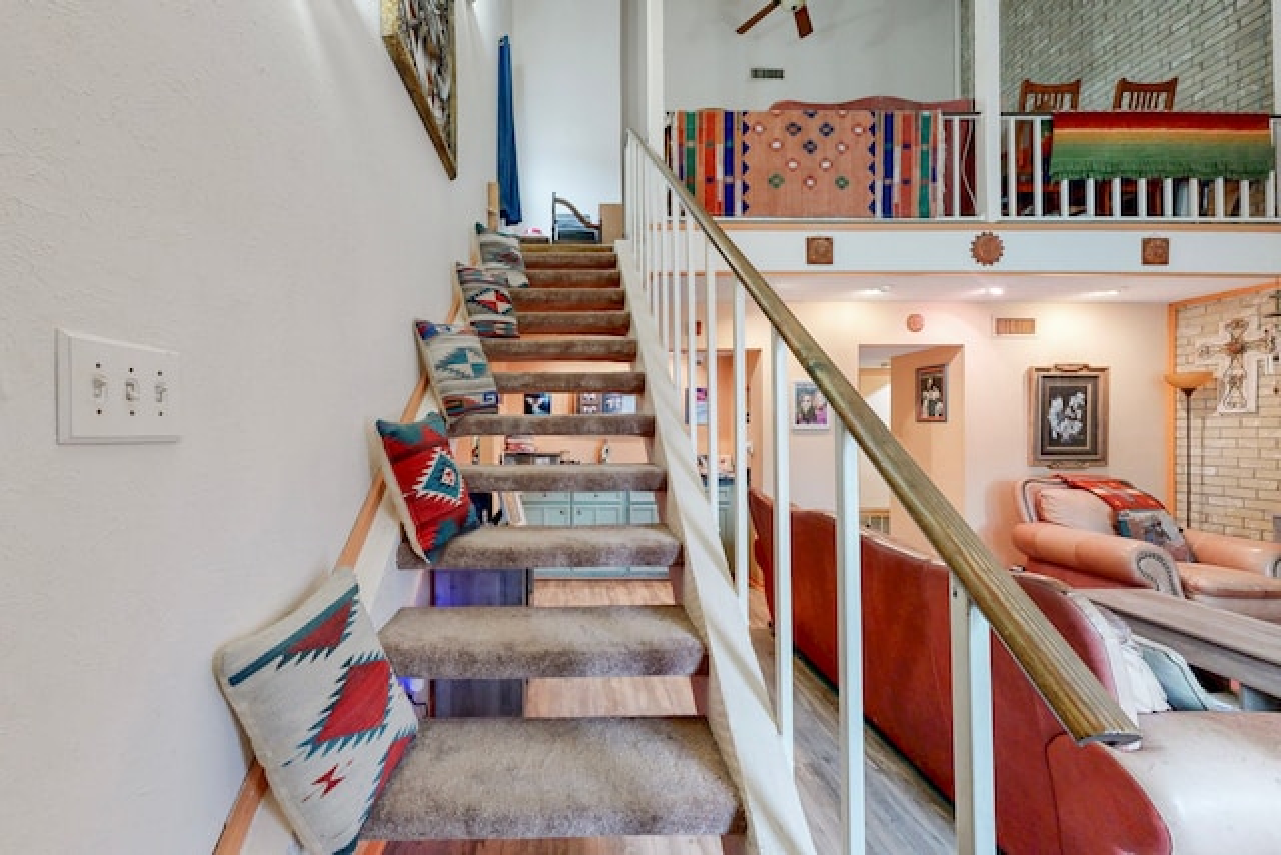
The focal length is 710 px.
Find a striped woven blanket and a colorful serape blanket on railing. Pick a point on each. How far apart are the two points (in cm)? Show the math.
Striped woven blanket: at (1161, 145), depth ~ 454.4 cm
Colorful serape blanket on railing: at (811, 163), depth ~ 468.1 cm
Gap in the image plane ~ 221.6 cm
Depth gap = 468.1 - 454.4 = 13.7 cm
Total distance = sqrt(gap in the image plane**2 + depth gap**2) = sqrt(221.6**2 + 13.7**2) = 222.0 cm
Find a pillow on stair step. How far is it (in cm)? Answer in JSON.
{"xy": [425, 483], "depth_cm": 249.4}
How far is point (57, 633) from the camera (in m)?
1.452
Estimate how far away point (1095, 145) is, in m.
4.549
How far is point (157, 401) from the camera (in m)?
1.605
